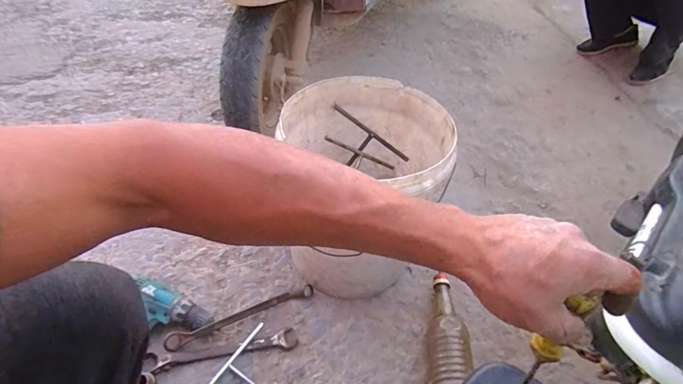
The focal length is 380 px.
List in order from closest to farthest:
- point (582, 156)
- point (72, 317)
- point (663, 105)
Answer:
1. point (72, 317)
2. point (582, 156)
3. point (663, 105)

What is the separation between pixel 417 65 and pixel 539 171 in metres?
0.75

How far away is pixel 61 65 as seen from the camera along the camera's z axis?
146.2cm

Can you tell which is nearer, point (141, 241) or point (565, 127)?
point (141, 241)

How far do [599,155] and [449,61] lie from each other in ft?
2.54

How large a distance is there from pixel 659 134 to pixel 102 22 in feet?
7.73

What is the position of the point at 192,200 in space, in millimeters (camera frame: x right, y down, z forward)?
(-99, 6, 251)

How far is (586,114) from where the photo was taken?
1498mm

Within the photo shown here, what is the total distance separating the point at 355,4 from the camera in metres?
1.20

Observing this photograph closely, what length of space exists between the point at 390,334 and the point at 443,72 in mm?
1241

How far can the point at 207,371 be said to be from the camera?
0.67m

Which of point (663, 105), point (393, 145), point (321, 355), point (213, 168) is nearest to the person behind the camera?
point (213, 168)

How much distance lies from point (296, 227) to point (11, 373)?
0.802ft

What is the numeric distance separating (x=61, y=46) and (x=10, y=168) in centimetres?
179.2

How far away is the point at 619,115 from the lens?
1515mm

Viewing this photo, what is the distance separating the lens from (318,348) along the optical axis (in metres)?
0.72

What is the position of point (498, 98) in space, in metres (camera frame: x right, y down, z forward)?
(0.637, -0.381, 1.538)

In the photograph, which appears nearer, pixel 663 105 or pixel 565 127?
pixel 565 127

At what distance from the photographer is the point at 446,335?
0.69 metres

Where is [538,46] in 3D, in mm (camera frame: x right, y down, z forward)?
(1030, -764, 1987)

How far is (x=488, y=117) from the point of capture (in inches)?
55.44

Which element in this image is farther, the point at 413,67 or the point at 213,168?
the point at 413,67

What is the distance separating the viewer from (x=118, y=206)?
242 mm
